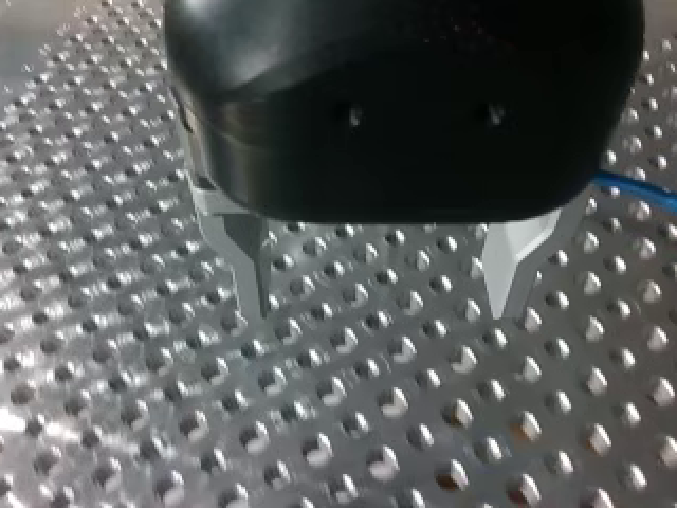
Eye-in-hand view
Query: From the camera's point of view, is the point at column 633, row 269 more than 6 inches away? Write 1 for yes and 0 for no.
Result: 1
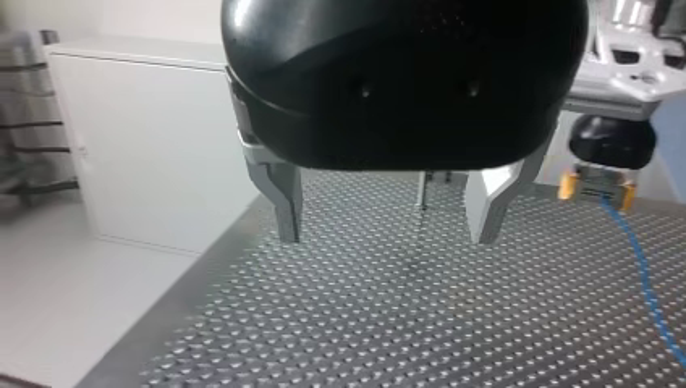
Query: From the camera's point of view, is the point at column 245, row 248 more than 14 inches away? Write 1 for yes and 0 for no.
Result: 1
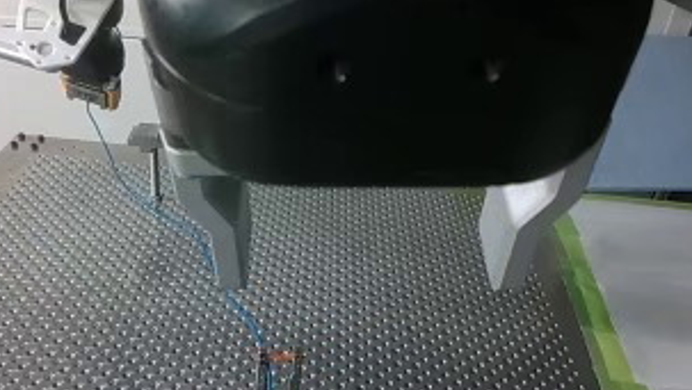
Query: From the camera's point of view, is the point at column 581, row 229 more than 74 inches away? Write 1 for yes and 0 for no.
Result: 0
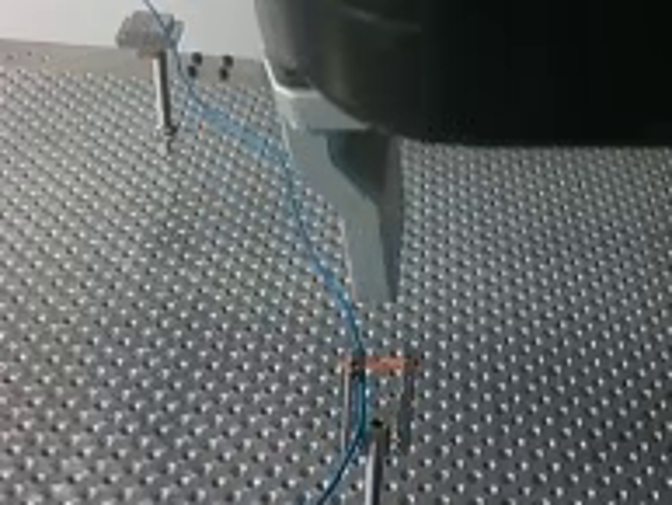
Query: From the camera's point of view, is the point at column 134, row 294 more than 19 inches away? Write 1 for yes and 0 for no.
Result: 1
